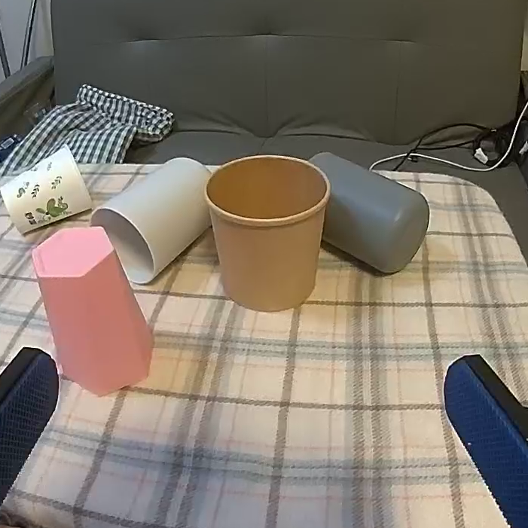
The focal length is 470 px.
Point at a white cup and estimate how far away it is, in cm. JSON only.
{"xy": [151, 221], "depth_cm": 33.8}
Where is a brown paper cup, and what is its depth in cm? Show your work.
Position in the image: (268, 205)
Endpoints: (267, 156), (267, 310)
Apparent span = 310 − 156 = 154 px
Physical span ≈ 11.6 cm
Distance from the camera = focal length × physical span ÷ apparent span = 470 × 11.6 ÷ 154 = 35.4 cm
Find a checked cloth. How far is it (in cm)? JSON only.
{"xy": [297, 439], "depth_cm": 24.8}
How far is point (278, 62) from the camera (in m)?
0.988
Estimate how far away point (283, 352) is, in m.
0.305
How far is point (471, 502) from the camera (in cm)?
19.9
